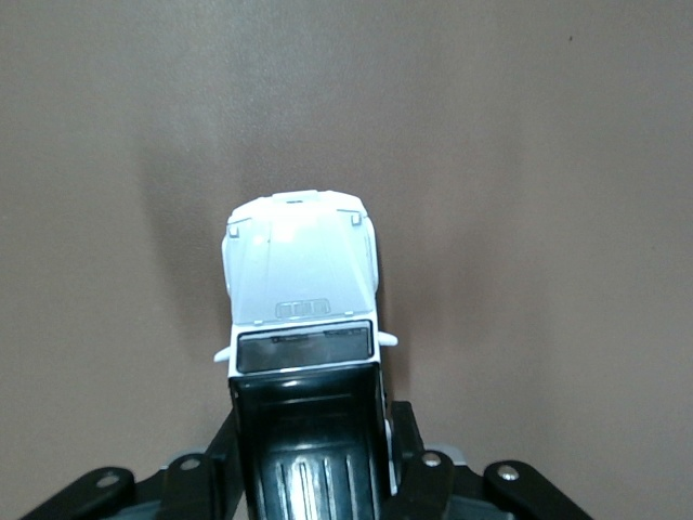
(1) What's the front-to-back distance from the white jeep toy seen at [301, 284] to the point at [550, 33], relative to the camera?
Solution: Something like 26 millimetres.
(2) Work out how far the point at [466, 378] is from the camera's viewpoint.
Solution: Depth: 173 millimetres.
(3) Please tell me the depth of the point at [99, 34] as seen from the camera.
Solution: Looks like 149 millimetres.
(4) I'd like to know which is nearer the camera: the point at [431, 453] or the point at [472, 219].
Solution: The point at [431, 453], I think.
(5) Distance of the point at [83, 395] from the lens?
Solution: 164 millimetres or so.
